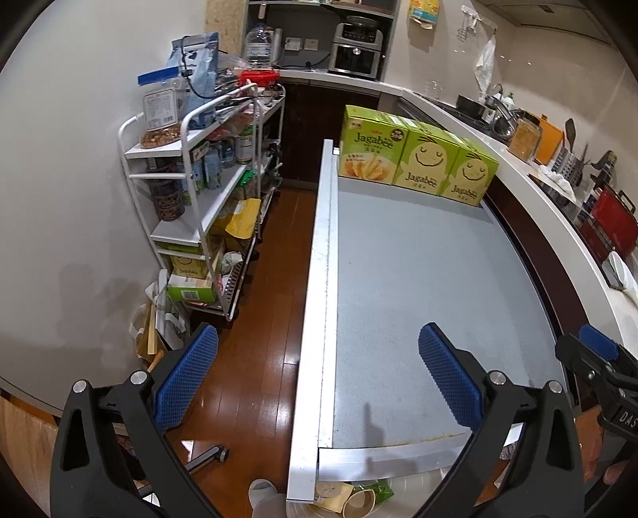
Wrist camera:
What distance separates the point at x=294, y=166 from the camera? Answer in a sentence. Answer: It's roughly 151 cm from the lens.
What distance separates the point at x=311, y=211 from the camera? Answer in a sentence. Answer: It's roughly 152 cm from the lens.
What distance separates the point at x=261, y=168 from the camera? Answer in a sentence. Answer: It's roughly 101 cm from the lens.
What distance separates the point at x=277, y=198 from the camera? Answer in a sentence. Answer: It's roughly 157 cm from the lens.
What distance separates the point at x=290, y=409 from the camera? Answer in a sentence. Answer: It's roughly 76 cm from the lens.
